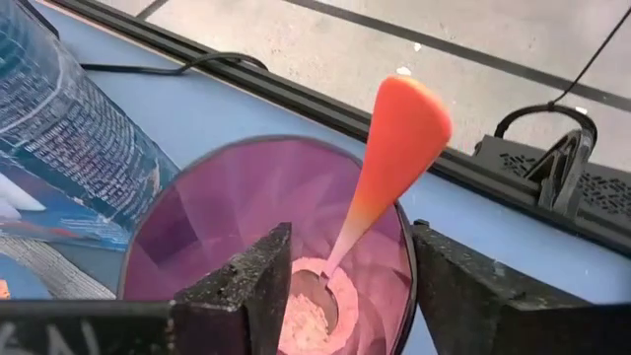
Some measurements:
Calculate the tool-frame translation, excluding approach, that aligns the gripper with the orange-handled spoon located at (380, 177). Right 7 millimetres; up 24 millimetres
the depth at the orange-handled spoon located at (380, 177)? About 90 millimetres
